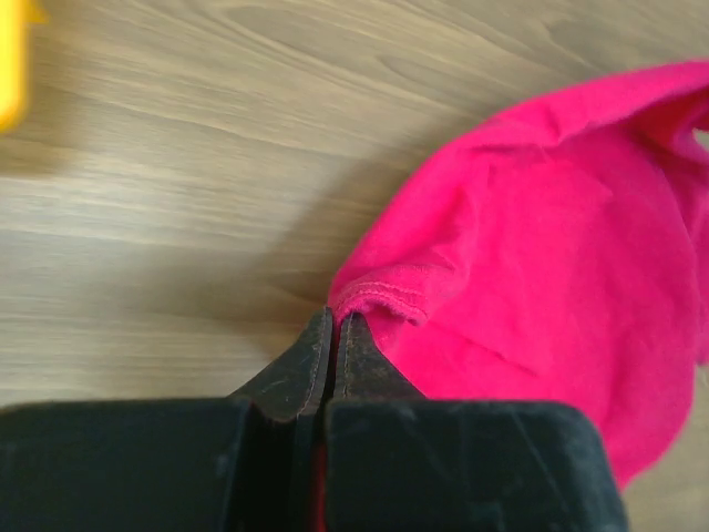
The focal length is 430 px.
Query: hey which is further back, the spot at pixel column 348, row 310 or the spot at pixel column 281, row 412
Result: the spot at pixel column 348, row 310
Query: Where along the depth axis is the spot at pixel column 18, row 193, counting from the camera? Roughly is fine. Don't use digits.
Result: eight inches
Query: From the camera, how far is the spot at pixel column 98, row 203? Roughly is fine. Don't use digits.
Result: eight inches
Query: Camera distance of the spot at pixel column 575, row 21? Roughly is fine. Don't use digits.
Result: fourteen inches
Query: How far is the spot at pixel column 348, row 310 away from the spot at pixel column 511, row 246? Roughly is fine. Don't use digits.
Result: eight inches
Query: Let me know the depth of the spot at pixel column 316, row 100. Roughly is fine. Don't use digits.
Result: ten inches
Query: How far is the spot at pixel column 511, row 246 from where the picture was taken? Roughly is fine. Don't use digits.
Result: twelve inches
